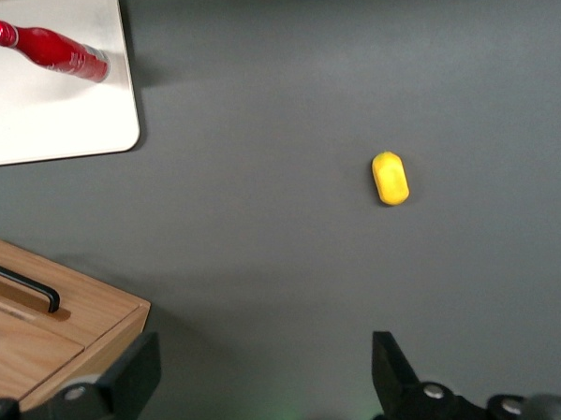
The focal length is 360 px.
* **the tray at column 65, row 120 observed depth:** 24.2 in
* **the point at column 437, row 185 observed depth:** 22.5 in
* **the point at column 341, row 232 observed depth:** 23.7 in
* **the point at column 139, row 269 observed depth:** 25.6 in
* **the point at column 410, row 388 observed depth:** 3.9 in
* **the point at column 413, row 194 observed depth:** 22.8 in
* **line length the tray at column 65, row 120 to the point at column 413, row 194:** 23.5 in
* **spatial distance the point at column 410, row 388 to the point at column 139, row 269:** 24.7 in
